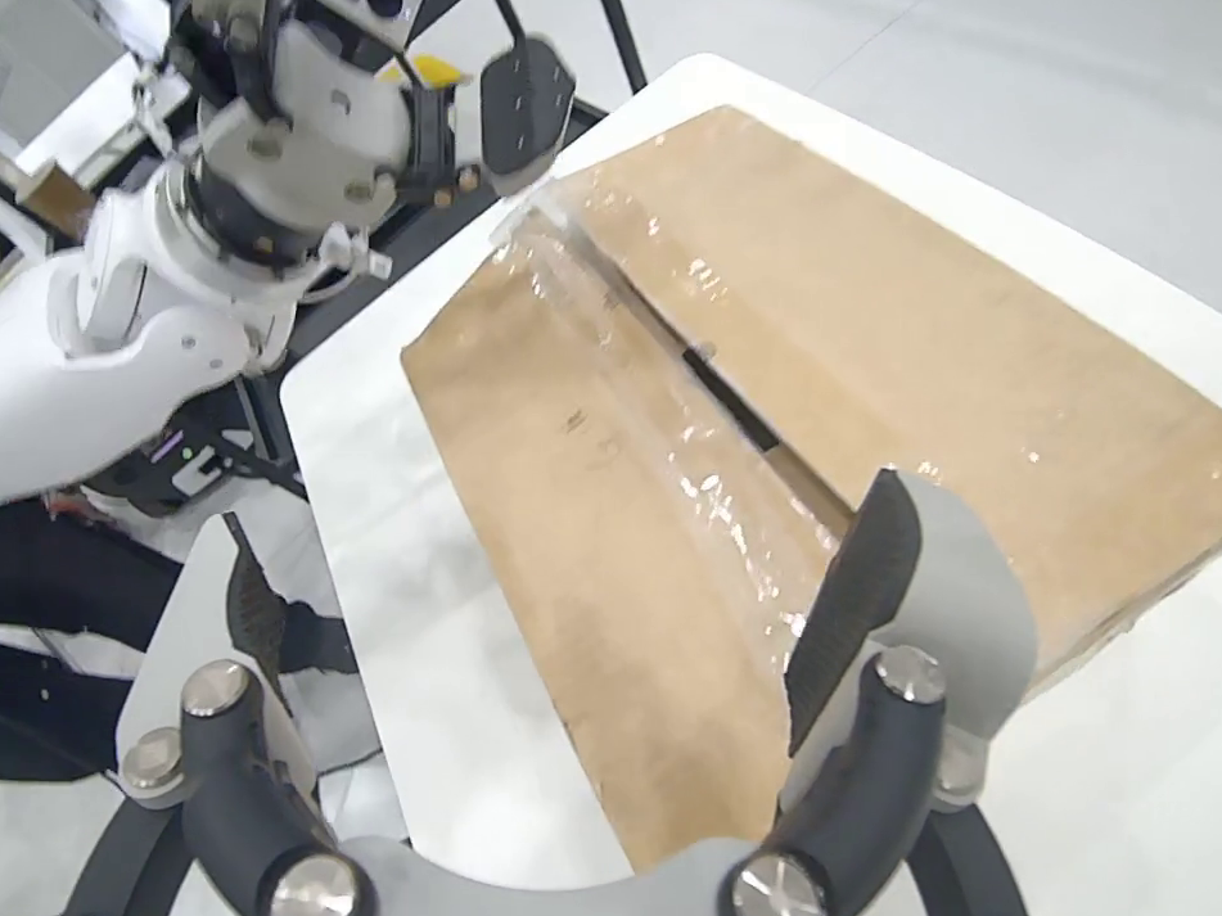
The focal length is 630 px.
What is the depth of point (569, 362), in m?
0.295
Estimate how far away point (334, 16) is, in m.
0.273
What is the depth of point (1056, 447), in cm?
19.7
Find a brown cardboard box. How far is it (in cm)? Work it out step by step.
Location: (659, 558)
Edge pixels: (505, 594), (1053, 297)
Apparent size = √((1053 − 505)² + (594 − 297)²) = 623 px
True size ≈ 24.3 cm
Distance from the camera = focal length × true size / apparent size = 630 × 24.3 / 623 = 24.6 cm
